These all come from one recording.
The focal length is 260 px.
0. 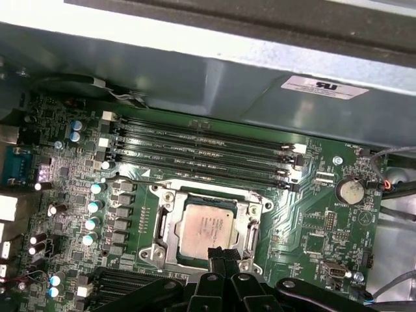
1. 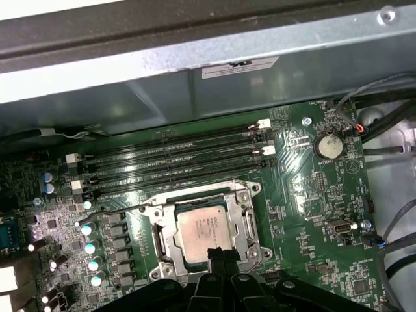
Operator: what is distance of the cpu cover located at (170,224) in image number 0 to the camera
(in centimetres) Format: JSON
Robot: {"value_cm": 20.6}
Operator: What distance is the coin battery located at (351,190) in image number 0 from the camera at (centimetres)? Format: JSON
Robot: {"value_cm": 21.2}
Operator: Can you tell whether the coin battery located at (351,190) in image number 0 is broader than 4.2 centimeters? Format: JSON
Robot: {"value": false}
